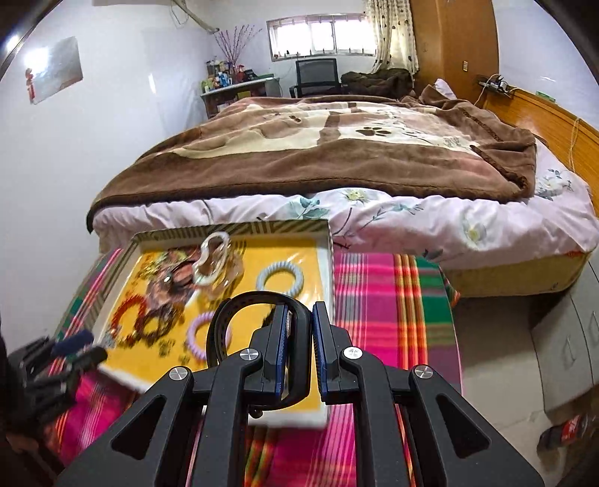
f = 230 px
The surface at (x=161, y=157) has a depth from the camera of 658 mm.
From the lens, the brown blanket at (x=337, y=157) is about 610 mm away.
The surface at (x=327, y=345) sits 85 mm from the camera.
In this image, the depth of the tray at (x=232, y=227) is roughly 305 mm.
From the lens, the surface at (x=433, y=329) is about 195 mm away.
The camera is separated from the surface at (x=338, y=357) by 79 mm.
